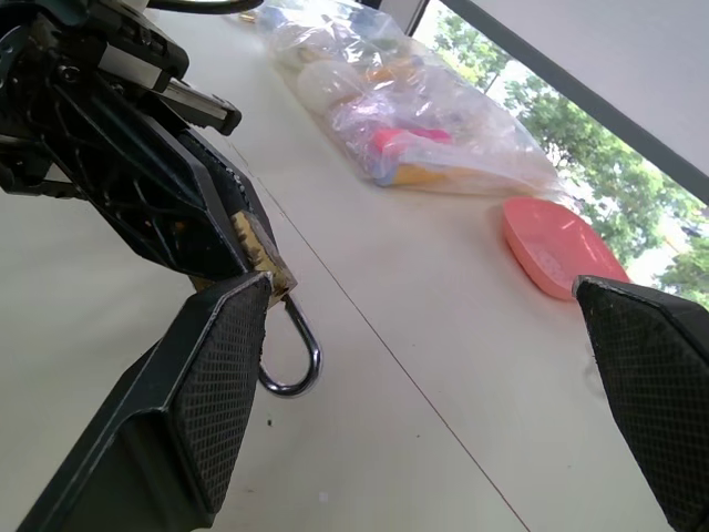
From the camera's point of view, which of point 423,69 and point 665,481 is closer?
point 665,481

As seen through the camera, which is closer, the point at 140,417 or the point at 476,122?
the point at 140,417

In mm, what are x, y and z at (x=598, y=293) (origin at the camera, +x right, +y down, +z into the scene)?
(52, 6, 90)

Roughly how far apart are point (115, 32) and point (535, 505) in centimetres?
32.9

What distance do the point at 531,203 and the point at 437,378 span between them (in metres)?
0.304

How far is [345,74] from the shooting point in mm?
522

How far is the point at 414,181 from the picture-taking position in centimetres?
47.0

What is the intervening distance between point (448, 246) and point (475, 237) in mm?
53

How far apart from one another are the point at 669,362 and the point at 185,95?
0.515 ft

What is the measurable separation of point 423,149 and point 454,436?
28.8 cm

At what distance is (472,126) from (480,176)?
7.2 centimetres

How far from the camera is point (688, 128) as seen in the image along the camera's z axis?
0.621 m

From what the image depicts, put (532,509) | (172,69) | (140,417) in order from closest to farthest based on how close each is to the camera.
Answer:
(140,417) → (172,69) → (532,509)

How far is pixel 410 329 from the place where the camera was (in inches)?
13.68

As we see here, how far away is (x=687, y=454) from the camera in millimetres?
66

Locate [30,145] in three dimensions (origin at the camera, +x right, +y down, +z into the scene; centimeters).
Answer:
(-8.4, -3.2, 11.4)

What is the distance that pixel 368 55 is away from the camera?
554 millimetres

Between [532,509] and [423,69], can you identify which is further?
[423,69]

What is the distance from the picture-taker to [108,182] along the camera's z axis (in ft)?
0.347

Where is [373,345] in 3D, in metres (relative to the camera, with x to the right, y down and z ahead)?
(0.019, 0.058, 0.322)

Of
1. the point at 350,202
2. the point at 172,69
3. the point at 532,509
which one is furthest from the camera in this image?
the point at 350,202

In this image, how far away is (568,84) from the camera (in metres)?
0.682

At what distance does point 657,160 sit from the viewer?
647 mm
